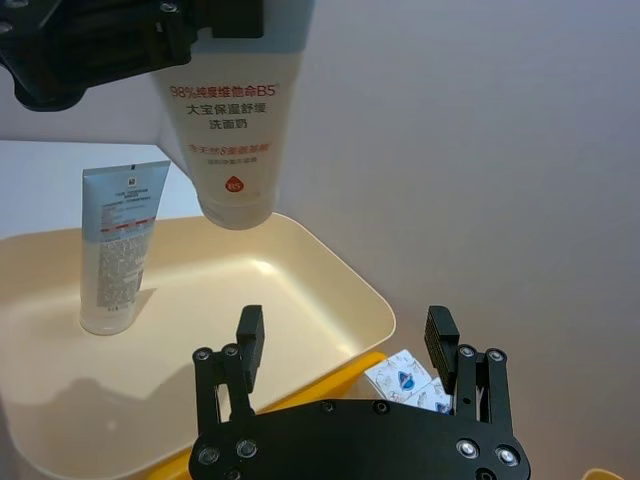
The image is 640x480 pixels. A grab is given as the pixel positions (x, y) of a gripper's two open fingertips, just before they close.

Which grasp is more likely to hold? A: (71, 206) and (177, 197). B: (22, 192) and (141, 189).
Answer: A

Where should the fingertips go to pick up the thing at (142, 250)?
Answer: [[64, 204], [179, 199]]

